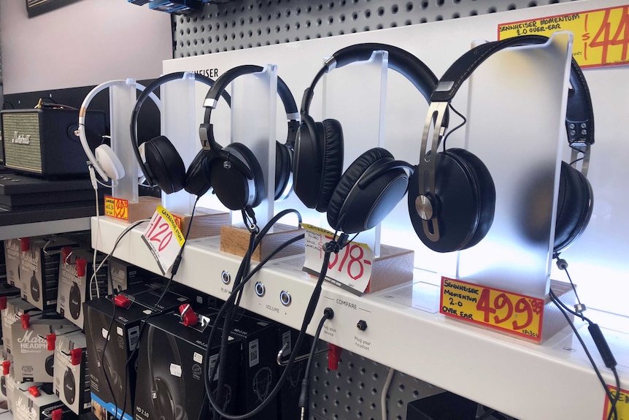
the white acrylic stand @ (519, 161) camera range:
63.0 cm
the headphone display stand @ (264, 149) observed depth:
85.3 cm
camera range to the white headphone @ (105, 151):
107.3 cm
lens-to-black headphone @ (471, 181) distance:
57.9 cm
